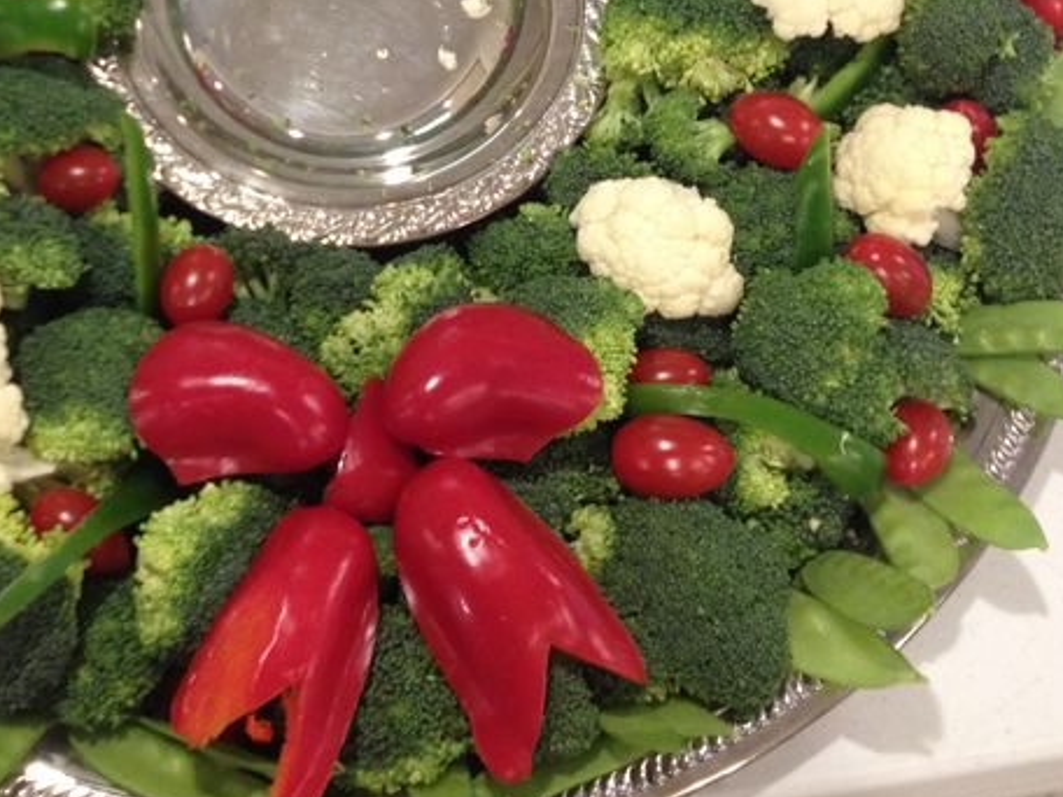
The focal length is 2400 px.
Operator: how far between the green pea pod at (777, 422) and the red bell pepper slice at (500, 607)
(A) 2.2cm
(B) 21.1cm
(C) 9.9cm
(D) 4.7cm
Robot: (C) 9.9cm
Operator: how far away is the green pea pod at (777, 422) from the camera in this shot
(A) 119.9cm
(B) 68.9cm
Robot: (B) 68.9cm
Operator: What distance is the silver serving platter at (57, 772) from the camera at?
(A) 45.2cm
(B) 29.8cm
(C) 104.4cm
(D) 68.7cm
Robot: (D) 68.7cm
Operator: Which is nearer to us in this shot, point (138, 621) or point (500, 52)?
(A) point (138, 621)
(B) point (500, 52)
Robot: (A) point (138, 621)
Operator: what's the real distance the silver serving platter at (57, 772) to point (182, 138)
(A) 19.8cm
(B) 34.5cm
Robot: (A) 19.8cm
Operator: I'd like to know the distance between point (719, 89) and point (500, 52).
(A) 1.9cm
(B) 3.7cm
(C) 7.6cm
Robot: (C) 7.6cm
